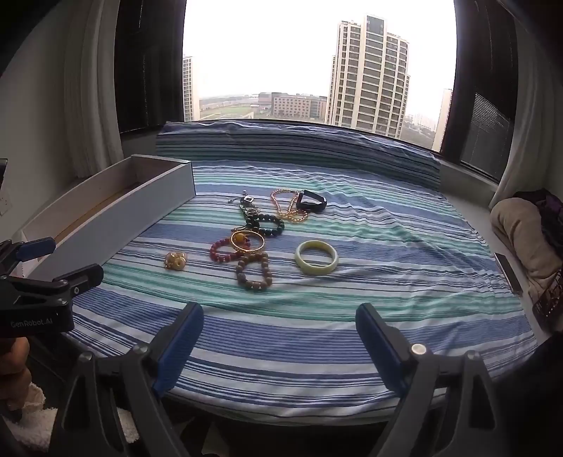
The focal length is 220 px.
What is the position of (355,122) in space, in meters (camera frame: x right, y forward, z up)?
(0.345, 0.821, 0.543)

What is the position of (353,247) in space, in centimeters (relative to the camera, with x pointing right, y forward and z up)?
(14.9, 41.4, -1.0)

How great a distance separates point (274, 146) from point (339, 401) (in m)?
0.771

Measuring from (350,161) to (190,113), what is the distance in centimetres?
75.9

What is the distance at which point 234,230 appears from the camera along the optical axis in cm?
43.2

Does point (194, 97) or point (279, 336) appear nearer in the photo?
point (279, 336)

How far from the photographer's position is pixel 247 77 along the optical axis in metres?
0.733

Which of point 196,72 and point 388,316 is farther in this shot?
point 196,72

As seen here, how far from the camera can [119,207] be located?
34.1cm

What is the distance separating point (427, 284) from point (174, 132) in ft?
3.274

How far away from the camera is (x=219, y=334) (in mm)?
265

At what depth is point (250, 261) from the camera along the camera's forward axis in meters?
0.372

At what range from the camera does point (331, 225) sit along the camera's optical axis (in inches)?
18.47

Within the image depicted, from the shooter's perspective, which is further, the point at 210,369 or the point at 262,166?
the point at 262,166

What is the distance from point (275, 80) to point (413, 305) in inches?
37.36

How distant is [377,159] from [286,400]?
2.635 feet

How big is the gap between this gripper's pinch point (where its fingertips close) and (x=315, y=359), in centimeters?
16.6

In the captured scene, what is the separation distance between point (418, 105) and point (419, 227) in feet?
2.340

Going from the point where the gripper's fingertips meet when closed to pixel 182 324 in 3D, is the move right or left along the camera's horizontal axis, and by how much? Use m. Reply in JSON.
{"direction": "left", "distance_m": 0.048}

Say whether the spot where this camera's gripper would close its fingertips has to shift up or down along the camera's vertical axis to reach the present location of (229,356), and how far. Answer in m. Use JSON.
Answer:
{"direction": "down", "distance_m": 0.108}

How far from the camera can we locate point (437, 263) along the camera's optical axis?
38.2 cm

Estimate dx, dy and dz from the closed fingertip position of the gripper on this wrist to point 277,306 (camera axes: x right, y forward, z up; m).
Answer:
(-0.003, 0.176, -0.056)

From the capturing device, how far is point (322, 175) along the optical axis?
68.1 cm

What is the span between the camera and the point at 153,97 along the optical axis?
74.2 centimetres

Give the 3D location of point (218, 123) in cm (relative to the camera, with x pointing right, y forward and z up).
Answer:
(-24.0, 74.2, 47.3)

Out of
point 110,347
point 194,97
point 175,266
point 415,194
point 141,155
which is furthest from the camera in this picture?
point 194,97

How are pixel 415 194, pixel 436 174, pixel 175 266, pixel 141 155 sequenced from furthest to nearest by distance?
pixel 436 174 > pixel 415 194 > pixel 141 155 > pixel 175 266
